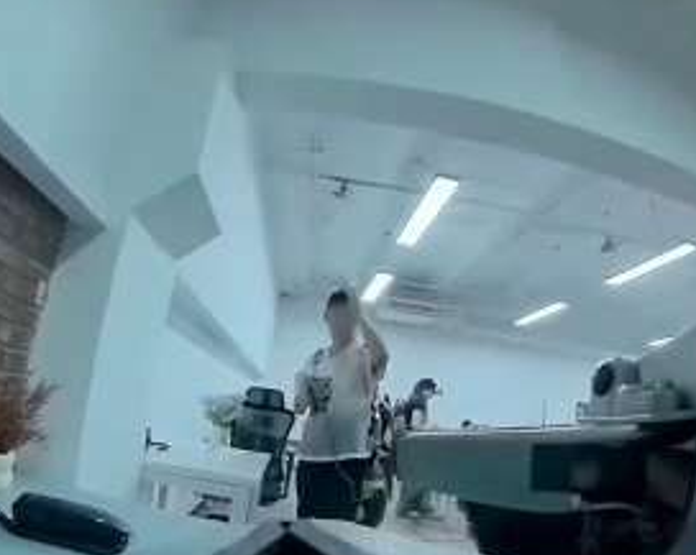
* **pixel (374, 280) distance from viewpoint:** 190.9 inches
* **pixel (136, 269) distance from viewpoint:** 40.4 inches
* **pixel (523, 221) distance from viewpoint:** 149.6 inches
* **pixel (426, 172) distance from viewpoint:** 132.2 inches
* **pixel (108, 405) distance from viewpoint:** 34.9 inches
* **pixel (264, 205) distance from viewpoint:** 146.6 inches
